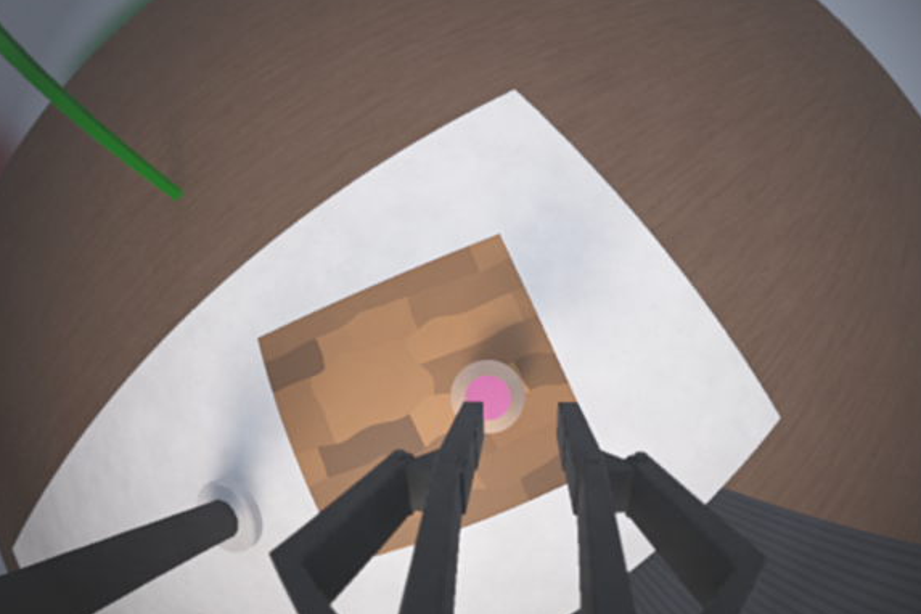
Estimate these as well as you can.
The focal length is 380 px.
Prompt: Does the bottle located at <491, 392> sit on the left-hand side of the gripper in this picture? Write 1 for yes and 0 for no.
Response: 1

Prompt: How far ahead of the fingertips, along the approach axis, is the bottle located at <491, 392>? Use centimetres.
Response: 8.7 cm

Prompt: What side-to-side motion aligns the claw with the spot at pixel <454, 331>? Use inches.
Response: 2.7 in to the left

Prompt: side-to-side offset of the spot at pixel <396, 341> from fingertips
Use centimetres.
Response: 12.7 cm to the left

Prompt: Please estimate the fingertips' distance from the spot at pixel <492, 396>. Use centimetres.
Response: 9.2 cm

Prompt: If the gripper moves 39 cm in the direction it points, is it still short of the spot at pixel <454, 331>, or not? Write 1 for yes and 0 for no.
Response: 0

